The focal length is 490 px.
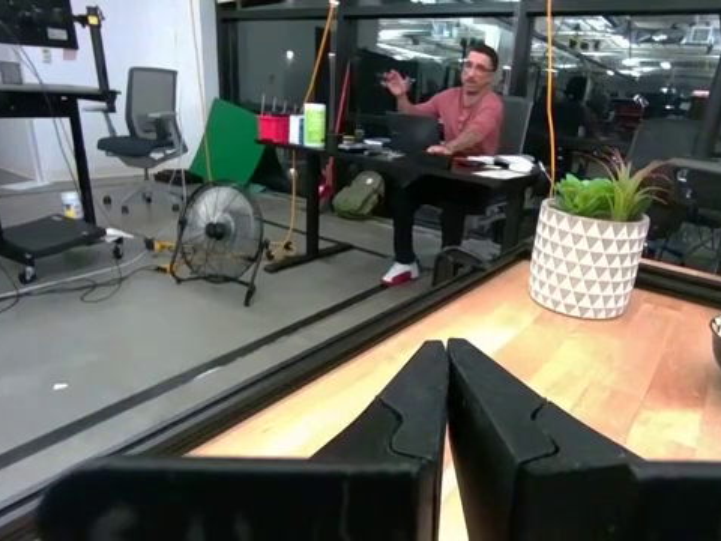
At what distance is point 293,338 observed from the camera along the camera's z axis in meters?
2.189

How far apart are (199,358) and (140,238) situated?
64.48 inches

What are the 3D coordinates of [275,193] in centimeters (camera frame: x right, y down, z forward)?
(-65.8, -61.0, 391.6)

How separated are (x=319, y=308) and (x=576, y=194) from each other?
6.501 feet

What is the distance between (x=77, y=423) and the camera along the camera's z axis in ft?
5.293

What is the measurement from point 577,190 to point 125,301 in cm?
236.2

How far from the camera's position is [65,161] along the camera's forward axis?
3.854 meters

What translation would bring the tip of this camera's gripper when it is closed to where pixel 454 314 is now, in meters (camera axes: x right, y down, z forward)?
(0.095, 0.033, 0.473)

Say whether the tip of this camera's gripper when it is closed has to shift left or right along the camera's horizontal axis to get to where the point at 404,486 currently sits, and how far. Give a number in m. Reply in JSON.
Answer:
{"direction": "left", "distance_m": 0.016}

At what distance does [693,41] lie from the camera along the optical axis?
8.921ft

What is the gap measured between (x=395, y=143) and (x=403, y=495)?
2.524 meters

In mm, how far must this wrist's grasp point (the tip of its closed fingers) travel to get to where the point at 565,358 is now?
434

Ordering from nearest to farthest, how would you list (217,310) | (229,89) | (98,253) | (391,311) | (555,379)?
(555,379) < (391,311) < (217,310) < (98,253) < (229,89)

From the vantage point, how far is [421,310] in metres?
0.564

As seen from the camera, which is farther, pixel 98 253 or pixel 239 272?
pixel 98 253

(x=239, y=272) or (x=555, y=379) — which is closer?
(x=555, y=379)

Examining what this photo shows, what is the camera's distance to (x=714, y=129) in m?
1.091

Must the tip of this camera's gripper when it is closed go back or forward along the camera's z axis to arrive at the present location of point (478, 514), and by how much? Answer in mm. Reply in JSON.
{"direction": "back", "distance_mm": 33}

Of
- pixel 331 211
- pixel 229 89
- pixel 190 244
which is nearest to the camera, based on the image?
pixel 190 244

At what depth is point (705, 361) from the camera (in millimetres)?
493

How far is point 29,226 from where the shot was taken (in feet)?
9.739

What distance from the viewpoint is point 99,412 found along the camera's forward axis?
166.5cm

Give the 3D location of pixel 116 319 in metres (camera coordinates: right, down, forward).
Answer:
(-1.101, 0.222, 2.295)

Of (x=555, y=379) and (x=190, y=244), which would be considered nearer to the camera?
(x=555, y=379)

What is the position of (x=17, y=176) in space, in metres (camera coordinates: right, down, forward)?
(-2.604, -0.715, 3.921)

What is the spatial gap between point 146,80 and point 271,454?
370.7cm

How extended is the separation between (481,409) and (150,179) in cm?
430.6
